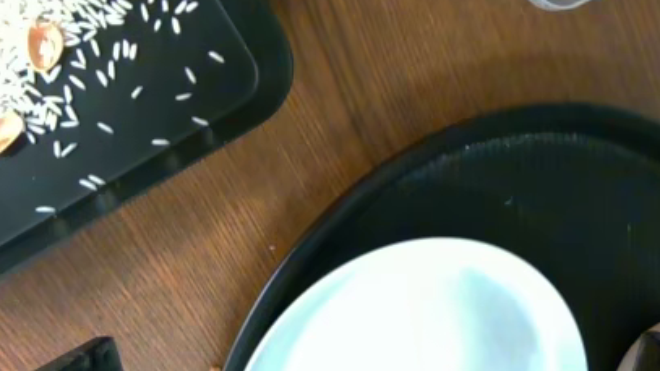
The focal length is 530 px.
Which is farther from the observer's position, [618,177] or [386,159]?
[618,177]

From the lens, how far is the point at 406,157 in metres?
0.247

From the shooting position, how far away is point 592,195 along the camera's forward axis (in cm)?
28.0

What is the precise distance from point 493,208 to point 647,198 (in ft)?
0.335

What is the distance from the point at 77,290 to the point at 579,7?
11.11 inches

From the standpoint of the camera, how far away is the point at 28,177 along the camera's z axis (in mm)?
223

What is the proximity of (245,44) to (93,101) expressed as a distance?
66 millimetres

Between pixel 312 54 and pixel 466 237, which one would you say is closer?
pixel 312 54

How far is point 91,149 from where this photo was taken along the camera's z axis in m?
0.226

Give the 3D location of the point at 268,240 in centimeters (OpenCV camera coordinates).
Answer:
(-2.8, 2.5, 24.8)

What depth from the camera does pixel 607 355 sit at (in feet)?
0.964

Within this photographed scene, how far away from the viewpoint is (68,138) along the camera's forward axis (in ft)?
0.735

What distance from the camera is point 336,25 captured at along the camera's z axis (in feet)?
0.803

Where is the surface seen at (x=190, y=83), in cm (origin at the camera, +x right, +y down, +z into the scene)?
(-5.9, -4.4, 23.1)

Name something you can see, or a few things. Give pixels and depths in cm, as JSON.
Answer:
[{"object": "white plate", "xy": [414, 355], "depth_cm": 26.5}, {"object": "shallow black box", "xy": [213, 112], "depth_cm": 23.5}]

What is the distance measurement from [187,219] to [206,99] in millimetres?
53

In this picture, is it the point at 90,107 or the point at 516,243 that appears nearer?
the point at 90,107

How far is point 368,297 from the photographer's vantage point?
0.840 ft
